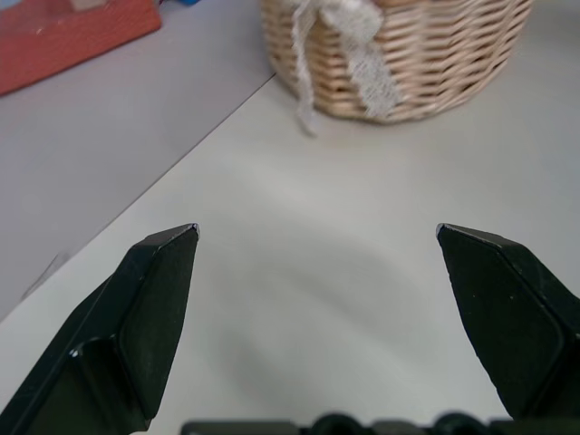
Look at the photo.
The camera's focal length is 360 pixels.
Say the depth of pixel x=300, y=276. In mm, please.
207 mm
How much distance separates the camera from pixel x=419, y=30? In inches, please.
7.9 in
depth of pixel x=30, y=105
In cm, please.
37.7 cm
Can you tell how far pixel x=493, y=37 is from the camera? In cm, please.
22.2 cm
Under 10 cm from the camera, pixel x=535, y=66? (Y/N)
N
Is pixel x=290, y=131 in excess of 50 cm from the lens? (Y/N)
N
